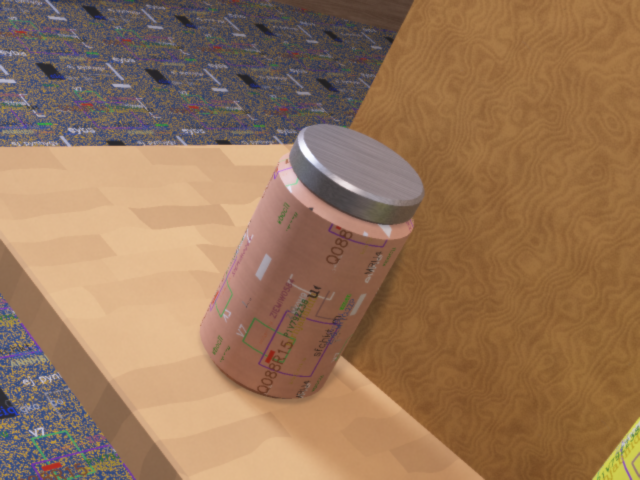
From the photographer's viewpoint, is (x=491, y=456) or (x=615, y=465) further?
(x=491, y=456)

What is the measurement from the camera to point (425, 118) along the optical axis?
590 mm

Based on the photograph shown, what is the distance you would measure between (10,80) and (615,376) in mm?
2223

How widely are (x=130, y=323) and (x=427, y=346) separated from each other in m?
0.163

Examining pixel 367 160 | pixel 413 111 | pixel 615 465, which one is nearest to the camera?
pixel 615 465

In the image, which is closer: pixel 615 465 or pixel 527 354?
pixel 615 465

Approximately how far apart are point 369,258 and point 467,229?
0.073m

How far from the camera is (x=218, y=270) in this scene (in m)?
0.669

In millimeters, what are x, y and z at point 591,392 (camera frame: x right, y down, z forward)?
(138, 78, 565)

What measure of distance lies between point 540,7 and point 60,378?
140.5cm

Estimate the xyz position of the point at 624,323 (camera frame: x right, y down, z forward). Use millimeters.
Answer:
(151, 41, 549)

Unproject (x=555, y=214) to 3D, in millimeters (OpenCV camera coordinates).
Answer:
(119, -13, 559)

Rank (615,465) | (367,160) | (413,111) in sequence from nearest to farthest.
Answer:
(615,465) < (367,160) < (413,111)

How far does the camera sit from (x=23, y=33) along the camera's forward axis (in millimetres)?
2792

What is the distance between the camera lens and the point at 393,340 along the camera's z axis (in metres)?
0.627

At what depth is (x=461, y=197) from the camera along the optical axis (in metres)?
0.587

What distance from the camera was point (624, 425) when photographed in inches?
21.98

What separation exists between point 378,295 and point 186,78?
2447 mm

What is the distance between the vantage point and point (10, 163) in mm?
667

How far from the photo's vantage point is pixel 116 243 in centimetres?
64.5

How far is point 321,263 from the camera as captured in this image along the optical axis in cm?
53.8

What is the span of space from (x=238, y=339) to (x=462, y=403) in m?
0.132

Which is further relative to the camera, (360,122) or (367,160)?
(360,122)
